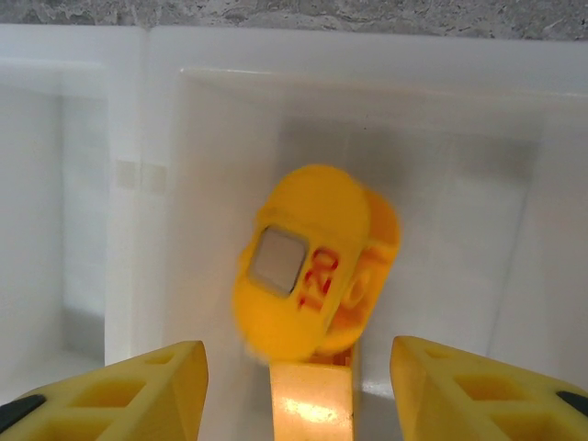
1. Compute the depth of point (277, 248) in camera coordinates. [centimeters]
10.9 centimeters
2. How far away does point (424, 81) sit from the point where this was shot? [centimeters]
6.9 centimeters
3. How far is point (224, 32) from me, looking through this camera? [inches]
3.1 inches
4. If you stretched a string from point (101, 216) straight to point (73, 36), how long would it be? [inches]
4.7 inches
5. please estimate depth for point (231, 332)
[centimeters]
13.6 centimeters
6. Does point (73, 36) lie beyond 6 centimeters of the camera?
yes
